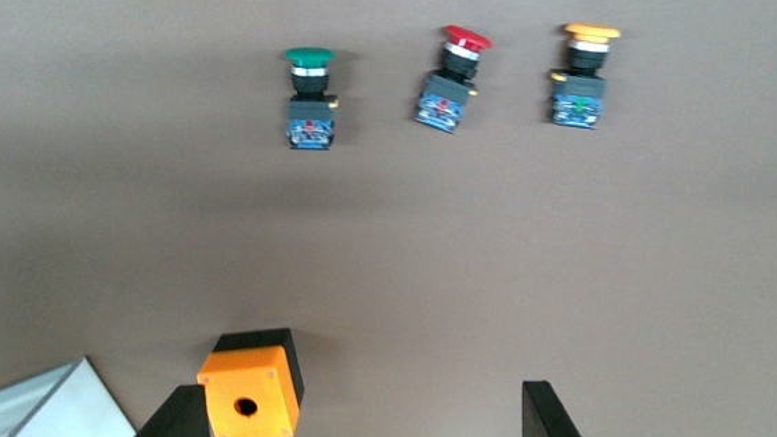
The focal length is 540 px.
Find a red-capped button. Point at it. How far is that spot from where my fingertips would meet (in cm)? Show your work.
Where the fingertips would meet: at (364, 392), depth ≈ 16.4 cm
Red-capped button: at (466, 39), depth ≈ 39.8 cm
Ahead = object depth - fingertip depth = 39.8 - 16.4 = 23.4 cm
Right of the fingertips ≈ 6.0 cm
Down from the fingertips ≈ -17.7 cm
Distance = √(ahead² + right² + down²) = √(23.4² + 6.0² + (-17.7)²) = 29.9 cm
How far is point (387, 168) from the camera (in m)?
0.463
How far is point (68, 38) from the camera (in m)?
0.431
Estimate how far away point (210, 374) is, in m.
0.465
